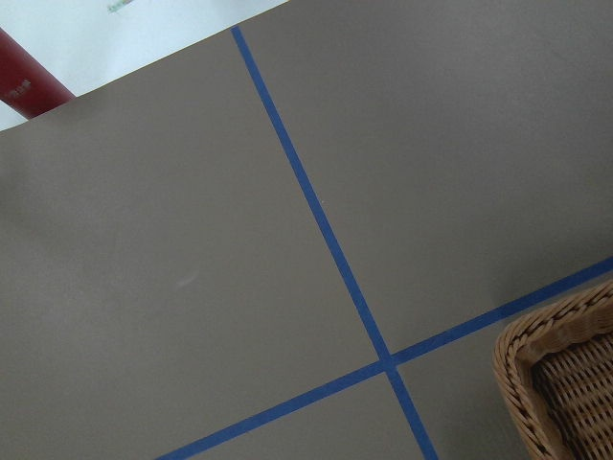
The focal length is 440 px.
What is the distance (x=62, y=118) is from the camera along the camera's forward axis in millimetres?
509

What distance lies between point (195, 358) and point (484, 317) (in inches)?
10.15

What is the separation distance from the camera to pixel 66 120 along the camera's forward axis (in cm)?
50.8

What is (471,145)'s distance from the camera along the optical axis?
427 mm

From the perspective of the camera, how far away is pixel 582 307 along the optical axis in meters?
0.306

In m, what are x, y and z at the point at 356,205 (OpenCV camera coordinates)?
(0.048, -0.025, 0.427)

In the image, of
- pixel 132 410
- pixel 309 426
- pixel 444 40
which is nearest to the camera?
pixel 309 426

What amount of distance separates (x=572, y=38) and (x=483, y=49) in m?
0.086

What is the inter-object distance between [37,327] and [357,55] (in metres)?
0.430

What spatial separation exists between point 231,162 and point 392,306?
217mm

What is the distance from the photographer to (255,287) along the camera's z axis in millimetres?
418

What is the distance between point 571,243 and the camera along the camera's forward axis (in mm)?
386

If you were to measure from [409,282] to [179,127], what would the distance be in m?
0.291

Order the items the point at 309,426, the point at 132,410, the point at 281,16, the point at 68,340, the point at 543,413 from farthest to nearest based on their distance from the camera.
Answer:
1. the point at 281,16
2. the point at 68,340
3. the point at 132,410
4. the point at 309,426
5. the point at 543,413

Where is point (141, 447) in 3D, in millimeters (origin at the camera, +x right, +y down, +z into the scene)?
(-145, 189, 391)

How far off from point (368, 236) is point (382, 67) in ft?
0.605

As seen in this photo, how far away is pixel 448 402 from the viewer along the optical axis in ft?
1.196

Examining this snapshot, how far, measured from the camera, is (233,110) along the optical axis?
1.569ft

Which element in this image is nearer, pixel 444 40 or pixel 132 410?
pixel 132 410

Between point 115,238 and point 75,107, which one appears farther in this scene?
point 75,107

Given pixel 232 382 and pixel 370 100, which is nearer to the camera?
pixel 232 382

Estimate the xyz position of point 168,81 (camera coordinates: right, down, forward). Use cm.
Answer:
(-15.6, -16.9, 50.2)

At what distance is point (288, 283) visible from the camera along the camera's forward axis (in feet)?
1.359
